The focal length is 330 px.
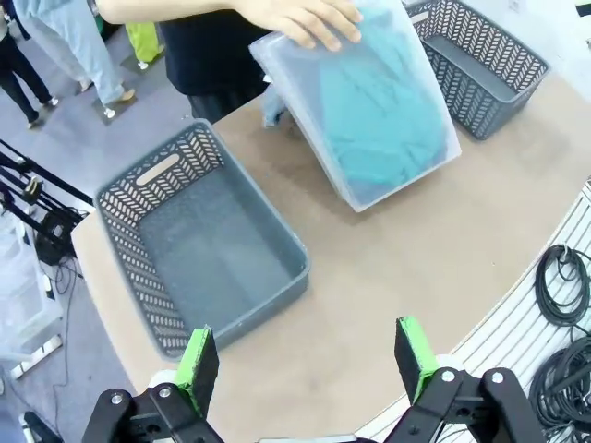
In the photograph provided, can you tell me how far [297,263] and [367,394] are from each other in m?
0.224

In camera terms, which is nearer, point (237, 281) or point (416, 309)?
point (416, 309)

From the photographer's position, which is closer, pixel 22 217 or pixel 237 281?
pixel 237 281

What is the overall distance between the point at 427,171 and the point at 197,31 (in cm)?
55.0

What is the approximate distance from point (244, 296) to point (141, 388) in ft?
0.790

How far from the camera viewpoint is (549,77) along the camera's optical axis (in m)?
0.619

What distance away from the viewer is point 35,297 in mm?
1462

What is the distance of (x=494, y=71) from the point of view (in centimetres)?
61.9

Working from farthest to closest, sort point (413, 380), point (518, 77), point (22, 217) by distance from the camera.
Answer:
point (22, 217)
point (518, 77)
point (413, 380)

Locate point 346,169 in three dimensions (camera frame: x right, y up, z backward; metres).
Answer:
(0.072, 0.074, -0.450)

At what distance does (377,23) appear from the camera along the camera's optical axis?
368 mm

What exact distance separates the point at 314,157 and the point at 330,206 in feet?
0.332

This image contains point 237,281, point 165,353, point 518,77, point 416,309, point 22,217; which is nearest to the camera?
point 165,353

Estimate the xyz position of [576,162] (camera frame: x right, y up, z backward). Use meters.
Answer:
(0.612, 0.130, -0.527)

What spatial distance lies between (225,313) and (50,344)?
1.548 metres

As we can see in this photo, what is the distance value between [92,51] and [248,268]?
5.900 ft

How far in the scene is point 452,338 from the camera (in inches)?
17.61

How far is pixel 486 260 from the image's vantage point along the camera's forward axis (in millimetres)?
484

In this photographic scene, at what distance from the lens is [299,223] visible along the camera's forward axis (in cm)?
54.6

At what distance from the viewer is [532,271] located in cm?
59.1

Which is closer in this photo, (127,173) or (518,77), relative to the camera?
(127,173)

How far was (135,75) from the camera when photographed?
2.096 m

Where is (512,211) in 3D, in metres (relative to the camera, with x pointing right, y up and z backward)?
(0.391, 0.020, -0.508)
